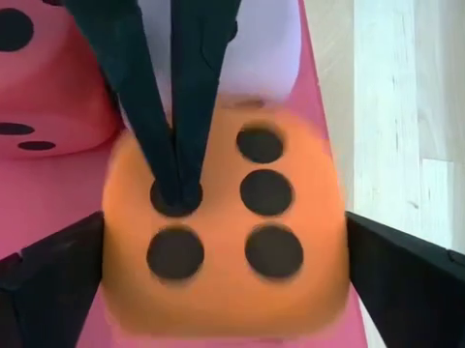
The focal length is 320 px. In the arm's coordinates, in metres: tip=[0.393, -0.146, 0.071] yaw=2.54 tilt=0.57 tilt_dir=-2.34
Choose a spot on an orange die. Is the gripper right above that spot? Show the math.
Orange die: at (222, 227)
Where the gripper would land: (226, 225)
Error right in the picture: about -0.004 m
Error up in the picture: about -0.001 m
Picture right, in the arm's axes = (cos(yaw), sin(yaw)) = (cos(2.54), sin(2.54)) = (-0.824, 0.566)
Picture up, in the arm's axes = (-sin(yaw), cos(yaw)) = (-0.566, -0.824)
Move = error right * picture right + error up * picture up = -0.004 * (-0.824, 0.566) + (-0.001) * (-0.566, -0.824) = (0.004, -0.001) m
Target = tip + move = (0.393, -0.146) + (0.004, -0.001) = (0.397, -0.147) m
Length of the move = sqrt(0.004^2 + (-0.001)^2) = 0.004 m
Lined up (within 0.02 m)? 0.004 < 0.02, so yes
